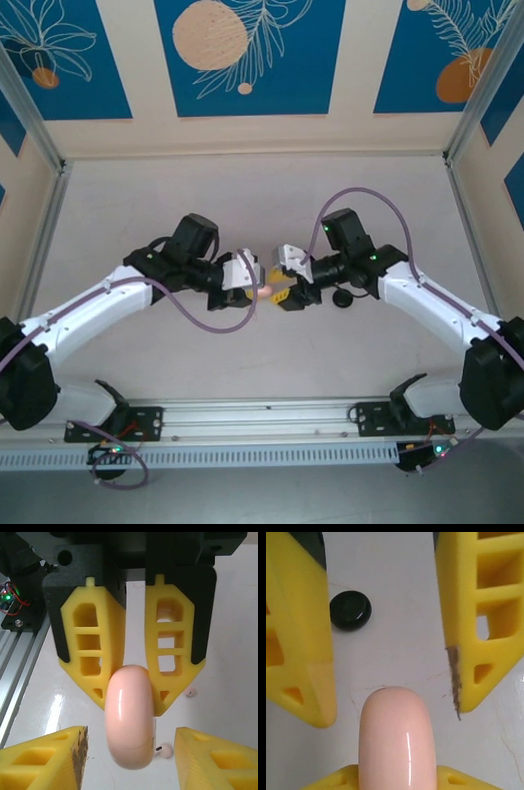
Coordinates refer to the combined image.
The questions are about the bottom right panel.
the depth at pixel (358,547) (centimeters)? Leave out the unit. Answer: 39.4
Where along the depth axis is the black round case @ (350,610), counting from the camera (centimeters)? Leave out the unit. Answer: 32.2
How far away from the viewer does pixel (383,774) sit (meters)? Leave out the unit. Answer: 0.065
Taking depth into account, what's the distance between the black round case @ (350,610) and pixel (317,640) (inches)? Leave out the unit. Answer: 9.4
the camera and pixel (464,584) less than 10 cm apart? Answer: yes
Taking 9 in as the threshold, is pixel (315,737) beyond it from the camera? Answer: yes
